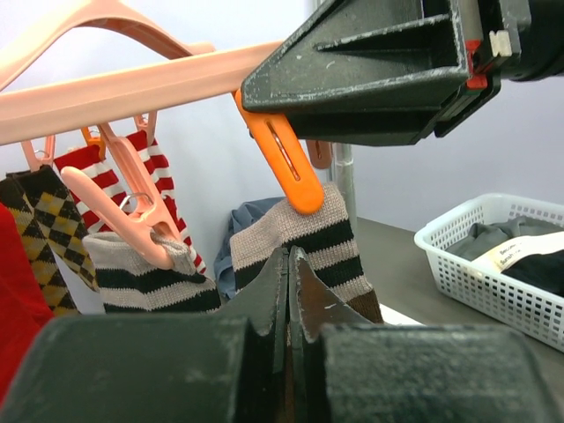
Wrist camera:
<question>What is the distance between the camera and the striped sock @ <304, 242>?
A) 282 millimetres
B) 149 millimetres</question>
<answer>B)</answer>
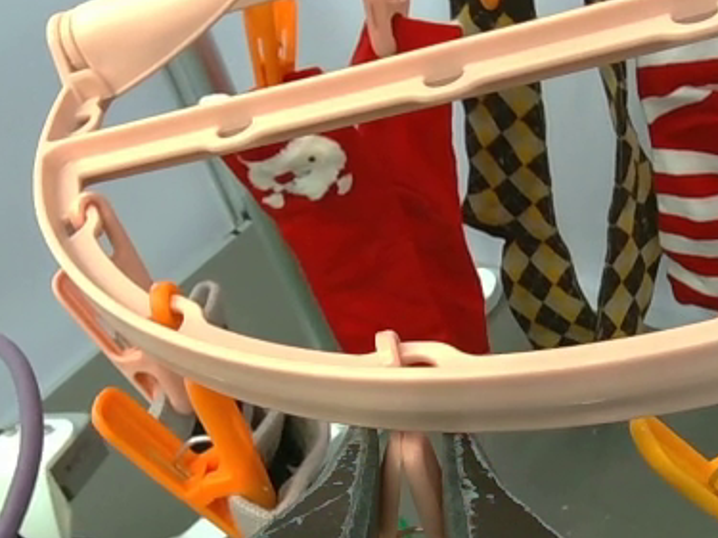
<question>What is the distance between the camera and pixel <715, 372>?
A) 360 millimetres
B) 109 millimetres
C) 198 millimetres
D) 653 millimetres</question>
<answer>B)</answer>
